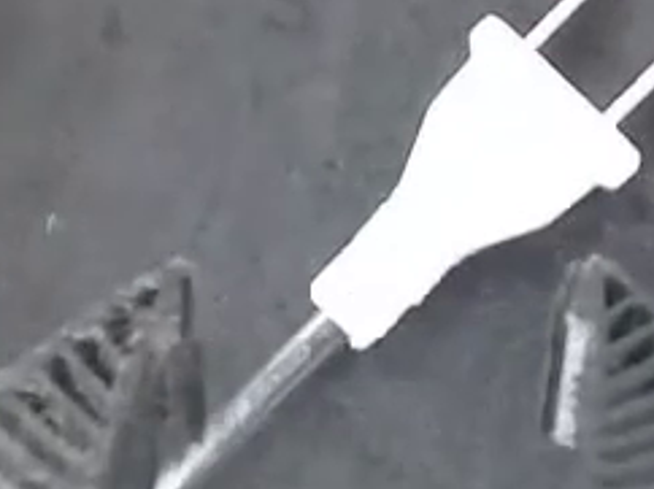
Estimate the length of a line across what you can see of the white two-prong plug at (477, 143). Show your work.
Actual size ≈ 2.1 cm
Edges: (433, 99), (553, 220)
Size in the image = √((553 - 433)² + (220 - 99)²) = 170 px
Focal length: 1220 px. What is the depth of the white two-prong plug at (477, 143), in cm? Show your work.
Depth = focal length · actual size / size in the image = 1220 · 2.1 / 170 = 15.1 cm
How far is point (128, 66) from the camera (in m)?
0.160
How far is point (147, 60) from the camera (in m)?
0.159
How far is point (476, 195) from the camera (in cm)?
14.9
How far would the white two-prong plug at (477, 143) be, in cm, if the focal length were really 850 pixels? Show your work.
Depth = focal length · actual size / size in the image = 850 · 2.1 / 170 = 10.5 cm
